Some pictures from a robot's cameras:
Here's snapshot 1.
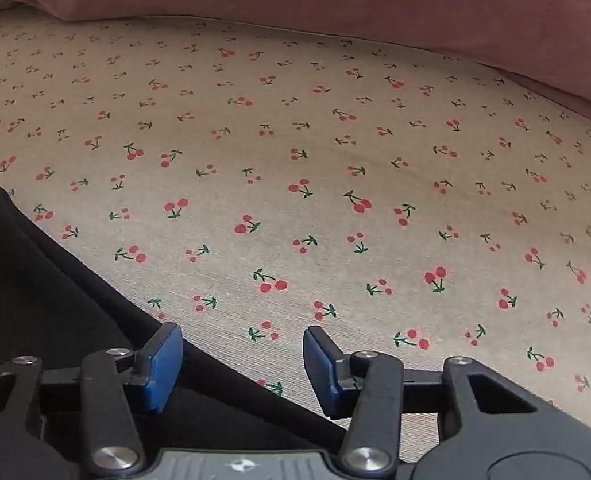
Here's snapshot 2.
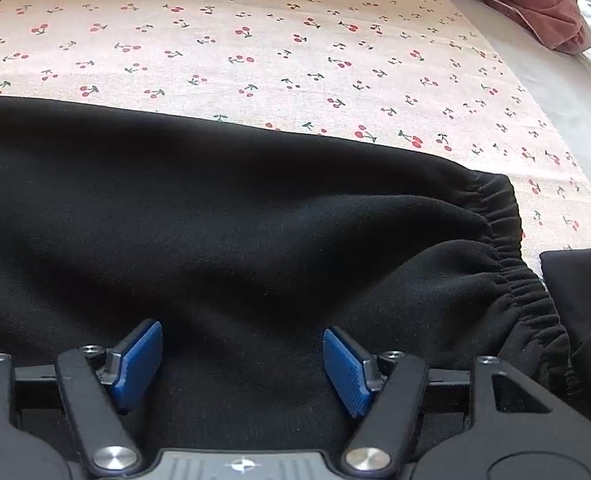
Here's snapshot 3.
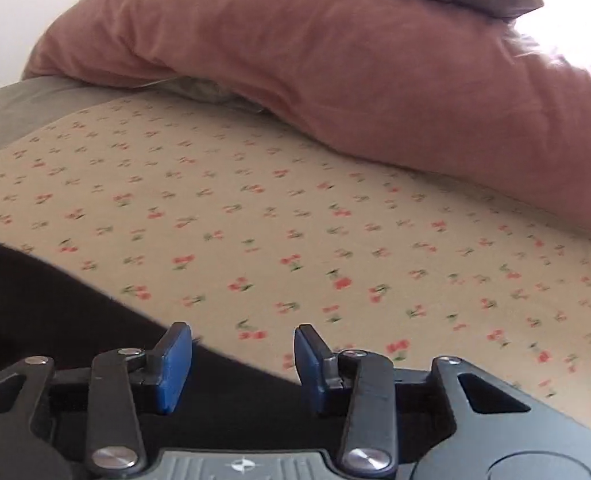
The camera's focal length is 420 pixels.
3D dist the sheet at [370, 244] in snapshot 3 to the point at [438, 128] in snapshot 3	6.2 inches
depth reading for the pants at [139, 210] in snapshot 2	6.1 inches
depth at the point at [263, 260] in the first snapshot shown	9.1 inches
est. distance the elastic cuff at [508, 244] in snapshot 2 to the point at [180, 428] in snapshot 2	5.8 inches
